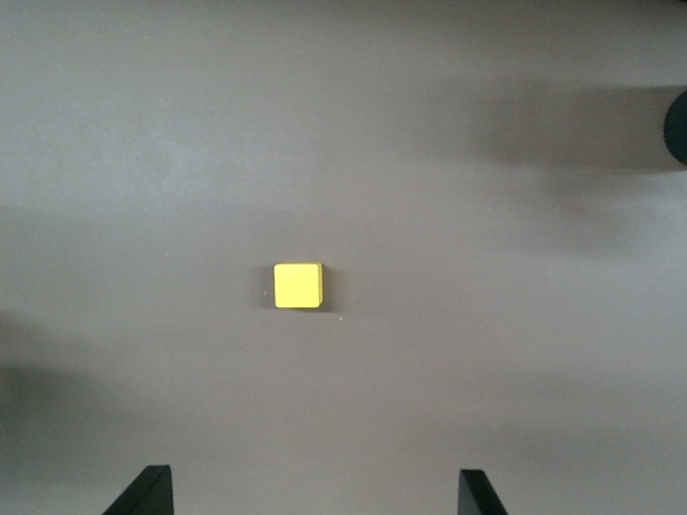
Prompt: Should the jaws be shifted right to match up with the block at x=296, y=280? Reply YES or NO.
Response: NO

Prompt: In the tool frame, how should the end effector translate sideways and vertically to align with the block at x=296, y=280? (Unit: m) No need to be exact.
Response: left 0.05 meters, up 0.04 meters

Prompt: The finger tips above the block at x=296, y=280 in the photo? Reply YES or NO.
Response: NO

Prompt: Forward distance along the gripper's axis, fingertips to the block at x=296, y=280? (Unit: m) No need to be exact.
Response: 0.39 meters

